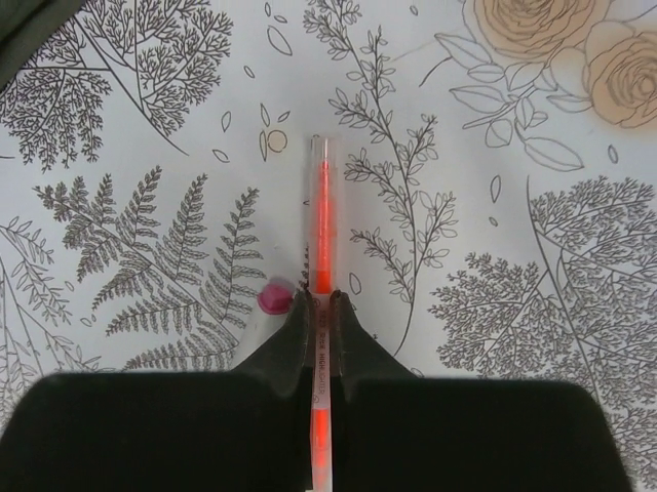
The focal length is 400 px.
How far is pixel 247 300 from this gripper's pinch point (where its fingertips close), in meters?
0.032

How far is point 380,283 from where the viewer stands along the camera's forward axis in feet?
0.490

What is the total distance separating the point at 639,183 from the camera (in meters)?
0.130

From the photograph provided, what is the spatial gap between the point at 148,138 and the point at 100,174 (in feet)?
0.082

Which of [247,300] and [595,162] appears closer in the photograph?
[595,162]

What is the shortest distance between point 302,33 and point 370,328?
0.106 metres

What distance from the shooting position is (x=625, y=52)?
0.121 m

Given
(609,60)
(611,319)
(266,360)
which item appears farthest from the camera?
(611,319)

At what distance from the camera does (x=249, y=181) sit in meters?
0.146

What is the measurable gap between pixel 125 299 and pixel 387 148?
4.75 inches

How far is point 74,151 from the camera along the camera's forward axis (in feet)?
0.495

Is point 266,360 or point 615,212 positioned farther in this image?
point 615,212

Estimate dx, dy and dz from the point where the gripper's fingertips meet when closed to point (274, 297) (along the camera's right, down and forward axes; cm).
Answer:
(-1.9, -0.1, 0.6)

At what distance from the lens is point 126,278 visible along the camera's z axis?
0.532 ft

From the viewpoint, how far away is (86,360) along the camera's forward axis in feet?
0.576

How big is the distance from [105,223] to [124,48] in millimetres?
65

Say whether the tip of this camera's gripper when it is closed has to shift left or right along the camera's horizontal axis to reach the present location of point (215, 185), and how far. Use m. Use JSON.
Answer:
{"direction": "left", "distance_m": 0.040}

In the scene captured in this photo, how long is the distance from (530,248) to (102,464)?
0.141 m

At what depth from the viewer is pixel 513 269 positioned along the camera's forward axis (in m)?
0.142

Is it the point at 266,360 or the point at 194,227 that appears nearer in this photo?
the point at 266,360

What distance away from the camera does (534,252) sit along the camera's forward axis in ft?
0.457

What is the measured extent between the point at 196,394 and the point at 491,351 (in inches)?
5.54

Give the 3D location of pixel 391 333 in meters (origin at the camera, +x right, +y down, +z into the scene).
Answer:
(0.024, 0.032, 0.154)

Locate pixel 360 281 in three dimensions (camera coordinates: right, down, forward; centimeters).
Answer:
(1.2, 1.1, 15.0)

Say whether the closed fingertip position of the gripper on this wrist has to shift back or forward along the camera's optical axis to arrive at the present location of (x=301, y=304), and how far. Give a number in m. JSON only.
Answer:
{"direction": "back", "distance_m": 0.021}

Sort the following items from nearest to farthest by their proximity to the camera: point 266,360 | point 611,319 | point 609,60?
point 266,360, point 609,60, point 611,319

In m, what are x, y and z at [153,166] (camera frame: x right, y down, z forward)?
(-0.065, -0.031, 0.149)
